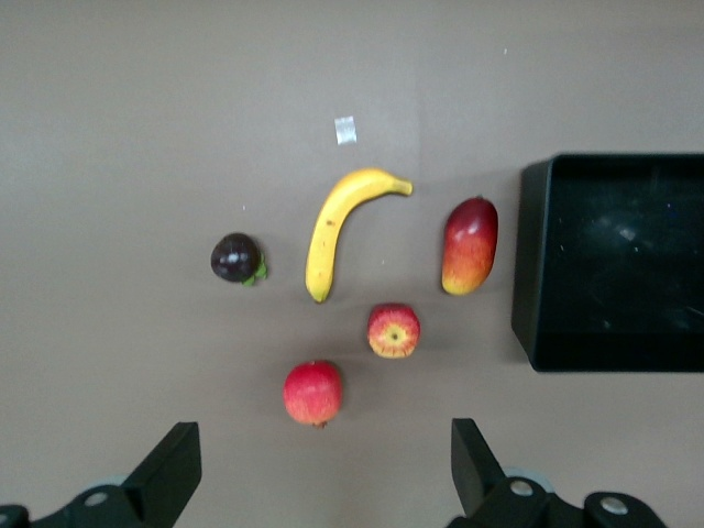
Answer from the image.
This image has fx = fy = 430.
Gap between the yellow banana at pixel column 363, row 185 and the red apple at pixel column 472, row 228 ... 2.1 in
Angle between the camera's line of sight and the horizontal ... 80 degrees
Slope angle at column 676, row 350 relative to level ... 83 degrees
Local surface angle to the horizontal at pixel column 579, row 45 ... 0 degrees
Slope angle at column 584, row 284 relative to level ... 0 degrees
